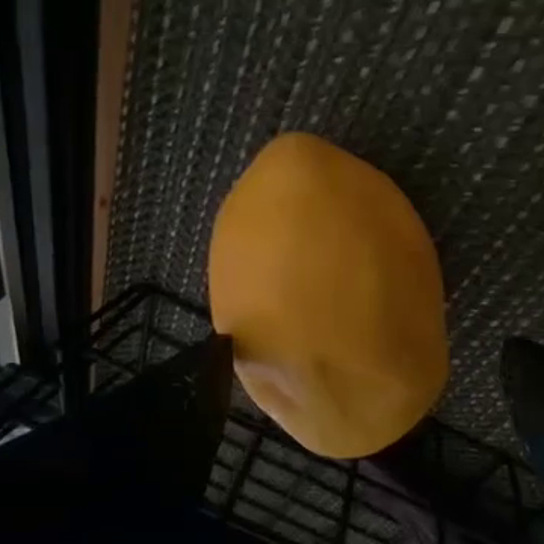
left or right of the gripper, the lemon?
[A] left
[B] right
=> [A] left
